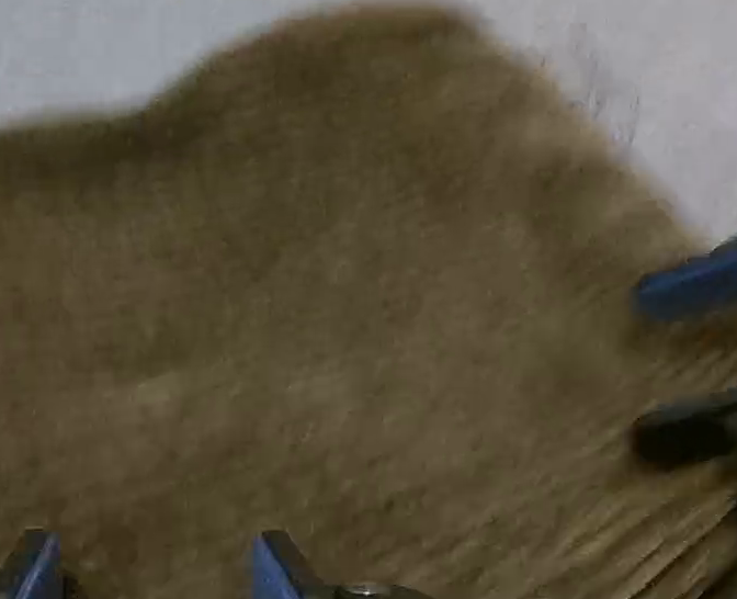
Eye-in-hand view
Taking the surface at 336,519 as the reference, the surface at 203,352 is farther away by twenty-eight millimetres.
The z-distance from the camera to the surface at 82,393 is one hundred ninety-one millimetres.
When the surface at 265,460 and the surface at 343,158 are compared by camera distance, the farther is the surface at 343,158.
The z-distance from the camera to the surface at 127,36 is four hundred sixty-four millimetres.
The surface at 389,314 lies at roughly two hundred twenty-eight millimetres from the camera.
